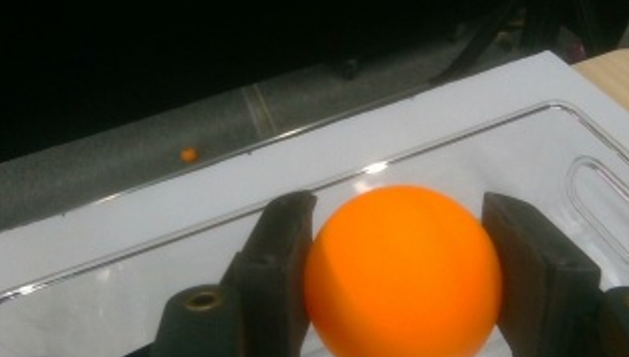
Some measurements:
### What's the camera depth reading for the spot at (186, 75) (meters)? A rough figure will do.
1.2 m

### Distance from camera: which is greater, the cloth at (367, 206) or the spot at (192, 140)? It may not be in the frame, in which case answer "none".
none

